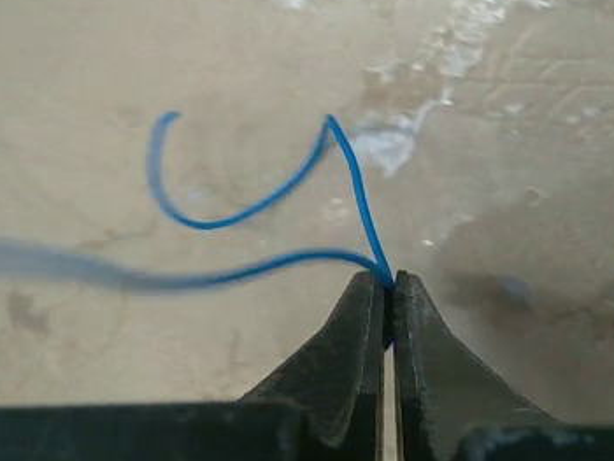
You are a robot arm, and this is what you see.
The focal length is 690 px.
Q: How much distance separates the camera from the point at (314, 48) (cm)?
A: approx. 17.2 cm
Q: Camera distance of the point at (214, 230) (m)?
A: approx. 0.203 m
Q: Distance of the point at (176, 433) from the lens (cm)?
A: approx. 3.4 cm
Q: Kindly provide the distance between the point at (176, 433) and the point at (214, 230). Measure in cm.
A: approx. 17.0 cm
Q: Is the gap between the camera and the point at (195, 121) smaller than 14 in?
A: yes
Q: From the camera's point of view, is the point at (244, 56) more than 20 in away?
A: no
